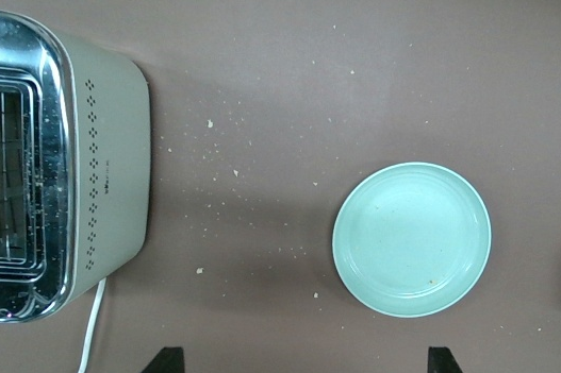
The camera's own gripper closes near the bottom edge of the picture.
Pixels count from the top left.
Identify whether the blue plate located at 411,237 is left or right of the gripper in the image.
Going by the photo, right.
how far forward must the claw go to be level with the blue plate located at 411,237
363 millimeters forward.
